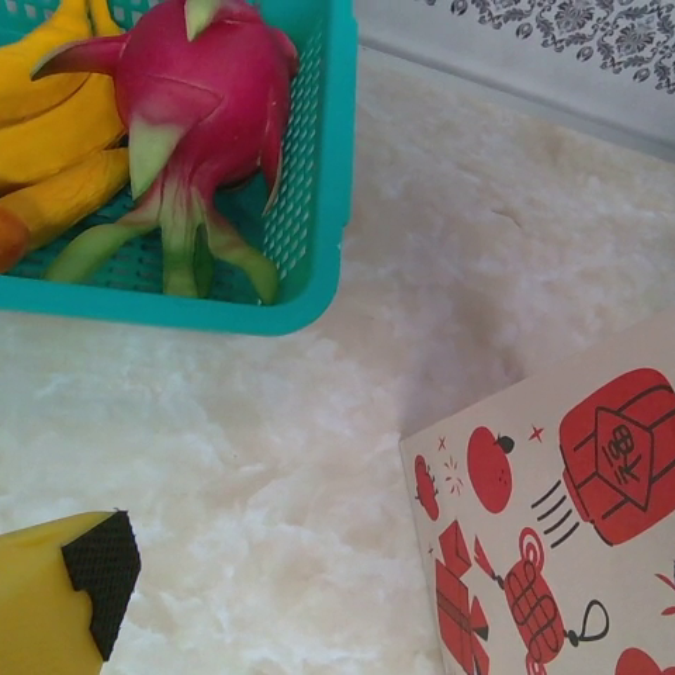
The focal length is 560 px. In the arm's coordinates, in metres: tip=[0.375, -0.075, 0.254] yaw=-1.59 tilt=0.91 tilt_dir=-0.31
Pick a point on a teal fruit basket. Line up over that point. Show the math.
Teal fruit basket: at (321, 169)
Going straight down, the gripper lands at: (253, 565)
Offset right in the picture: about 0.001 m
Offset up in the picture: about 0.183 m
Picture right, in the arm's axes = (cos(yaw), sin(yaw)) = (cos(-1.59), sin(-1.59)) = (-0.019, -1.000)
Picture up, in the arm's axes = (-sin(yaw), cos(yaw)) = (1.000, -0.019)
Move = offset right * picture right + offset up * picture up = 0.001 * (-0.019, -1.000) + 0.183 * (1.000, -0.019) = (0.183, -0.004) m
Target = tip + move = (0.375, -0.075) + (0.183, -0.004) = (0.558, -0.079) m
Length of the move = sqrt(0.183^2 + (-0.004)^2) = 0.183 m
Lined up to begin with (within 0.02 m)? 0.183 >= 0.02, so no
